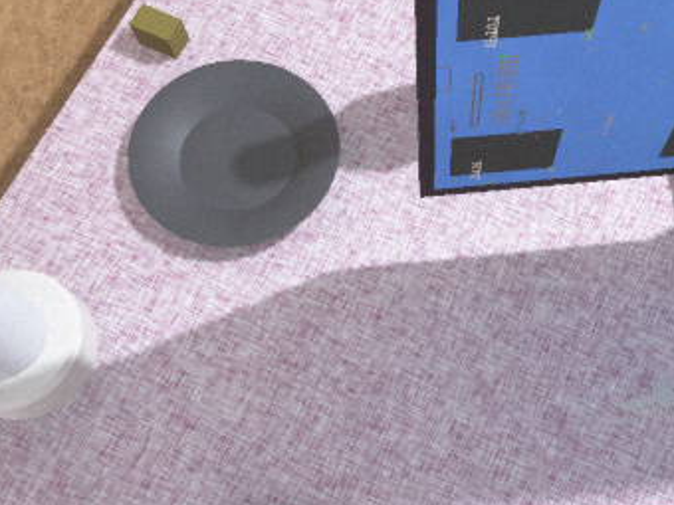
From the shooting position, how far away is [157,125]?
0.644 meters

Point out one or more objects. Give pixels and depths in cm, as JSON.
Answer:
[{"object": "key", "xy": [657, 397], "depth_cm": 53.5}, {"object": "plate", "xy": [232, 153], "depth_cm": 63.9}, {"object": "block", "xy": [159, 30], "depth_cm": 66.2}]

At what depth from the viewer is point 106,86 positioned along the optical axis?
0.676m

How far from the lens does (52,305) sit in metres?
0.572

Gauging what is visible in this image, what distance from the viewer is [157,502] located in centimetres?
54.9

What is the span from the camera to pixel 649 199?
59.6 centimetres

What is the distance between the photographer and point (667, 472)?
51.8 cm

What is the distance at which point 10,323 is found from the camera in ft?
1.701

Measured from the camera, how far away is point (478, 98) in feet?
1.410
